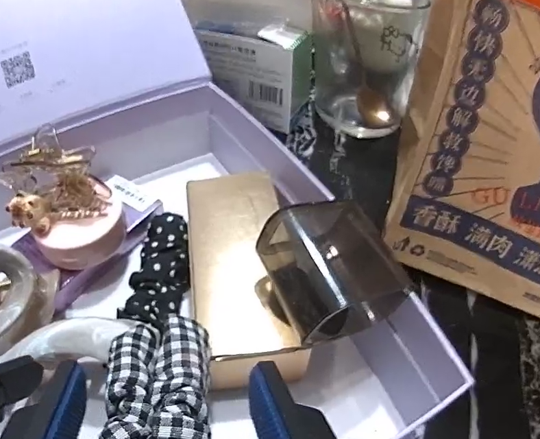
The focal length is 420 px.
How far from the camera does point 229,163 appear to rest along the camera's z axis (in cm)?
26.6

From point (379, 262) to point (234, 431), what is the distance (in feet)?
0.305

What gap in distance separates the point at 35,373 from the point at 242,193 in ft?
0.414

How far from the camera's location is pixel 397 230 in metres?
0.216

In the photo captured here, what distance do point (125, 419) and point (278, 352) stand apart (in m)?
0.067

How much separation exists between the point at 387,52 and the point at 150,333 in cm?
29.1

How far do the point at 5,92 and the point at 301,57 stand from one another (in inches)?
7.80

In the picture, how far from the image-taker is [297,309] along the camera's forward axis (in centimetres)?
14.6

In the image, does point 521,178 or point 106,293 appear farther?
point 106,293

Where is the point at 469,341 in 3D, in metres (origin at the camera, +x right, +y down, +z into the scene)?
(0.111, 0.061, 0.204)

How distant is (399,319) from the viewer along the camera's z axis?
0.161 m

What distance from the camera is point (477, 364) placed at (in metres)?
0.195

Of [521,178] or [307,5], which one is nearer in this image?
[521,178]

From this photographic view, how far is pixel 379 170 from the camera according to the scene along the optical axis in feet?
0.962

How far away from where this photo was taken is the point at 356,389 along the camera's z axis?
7.11 inches

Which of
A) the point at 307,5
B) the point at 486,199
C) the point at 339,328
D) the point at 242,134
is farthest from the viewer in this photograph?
the point at 307,5

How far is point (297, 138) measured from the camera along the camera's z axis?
314 millimetres

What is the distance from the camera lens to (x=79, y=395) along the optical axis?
0.098 metres

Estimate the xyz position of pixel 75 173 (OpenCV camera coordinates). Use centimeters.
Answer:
(-9.3, -2.4, 18.8)

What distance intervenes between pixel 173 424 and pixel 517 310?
0.700 ft

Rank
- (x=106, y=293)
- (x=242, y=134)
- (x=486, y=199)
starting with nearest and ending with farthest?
(x=486, y=199), (x=106, y=293), (x=242, y=134)

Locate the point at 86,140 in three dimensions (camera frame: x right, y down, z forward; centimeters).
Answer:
(-10.7, -4.9, 23.2)

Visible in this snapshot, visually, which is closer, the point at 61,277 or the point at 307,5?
the point at 61,277
